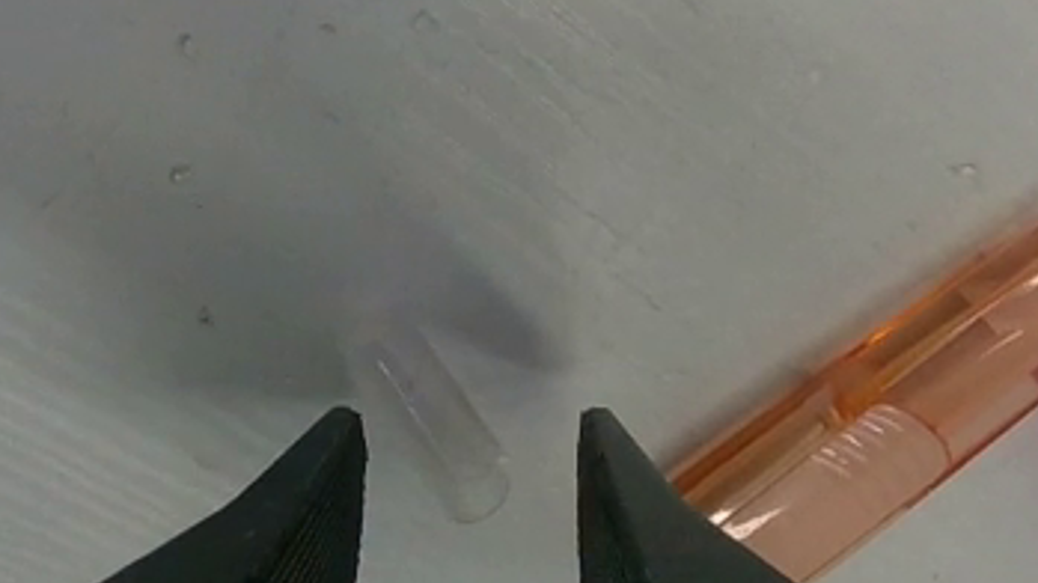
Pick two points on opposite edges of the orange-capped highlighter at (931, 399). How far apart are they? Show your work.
Physical size ≈ 2.2 cm
Endpoints: (880, 326), (970, 455)
Apparent size = sqrt((970 - 880)^2 + (455 - 326)^2) = 157 px
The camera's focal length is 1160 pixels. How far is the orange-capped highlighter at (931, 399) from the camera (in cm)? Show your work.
Distance = focal length * physical size / apparent size = 1160 * 2.2 / 157 = 16.3 cm
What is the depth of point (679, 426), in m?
0.168
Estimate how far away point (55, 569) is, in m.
0.166
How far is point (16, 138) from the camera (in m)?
0.133
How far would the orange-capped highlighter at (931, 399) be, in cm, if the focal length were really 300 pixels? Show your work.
Distance = focal length * physical size / apparent size = 300 * 2.2 / 157 = 4.2 cm
